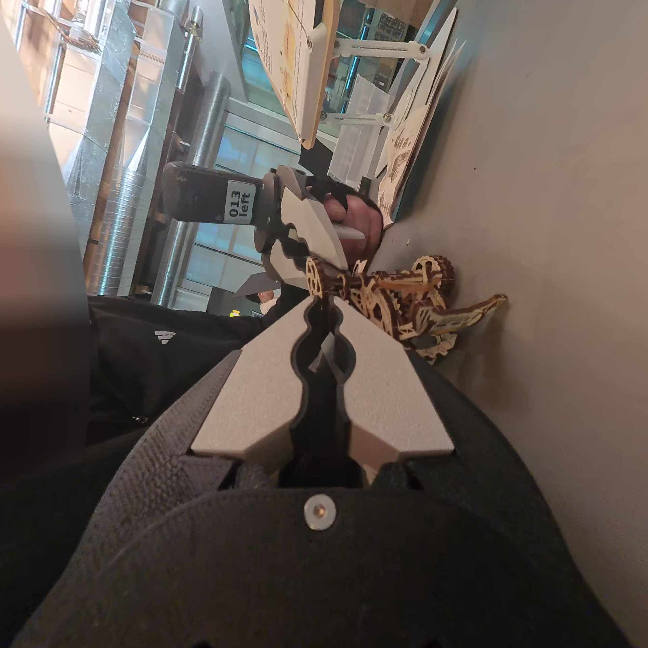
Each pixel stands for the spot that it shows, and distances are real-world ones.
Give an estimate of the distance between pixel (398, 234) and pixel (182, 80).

It's about 4571 millimetres.

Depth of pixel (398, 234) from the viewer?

Maybe 337 millimetres.

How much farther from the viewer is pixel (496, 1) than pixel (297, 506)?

The gap is 211 millimetres.

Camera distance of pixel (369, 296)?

That's 155 millimetres.

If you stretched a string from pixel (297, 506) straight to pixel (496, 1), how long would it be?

Looks like 437 millimetres.

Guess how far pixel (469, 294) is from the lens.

The depth is 170 millimetres.

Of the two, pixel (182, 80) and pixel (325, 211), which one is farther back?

Looks like pixel (182, 80).

